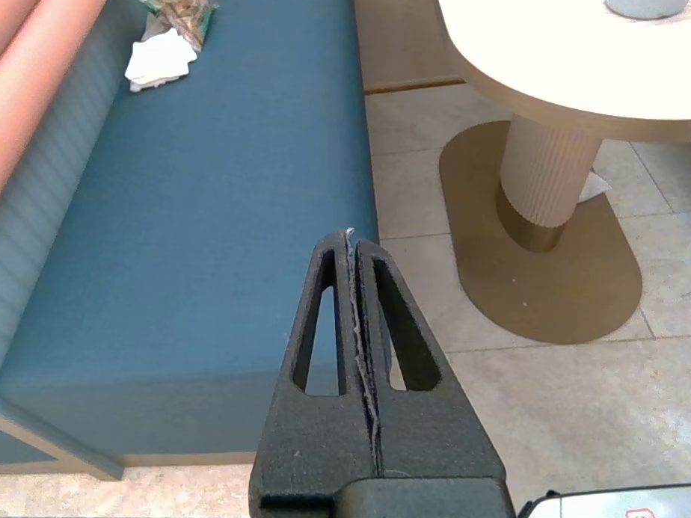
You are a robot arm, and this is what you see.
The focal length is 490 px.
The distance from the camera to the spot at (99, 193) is 794 mm.
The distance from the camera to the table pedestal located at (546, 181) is 1047 mm.
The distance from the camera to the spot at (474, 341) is 1071 mm.
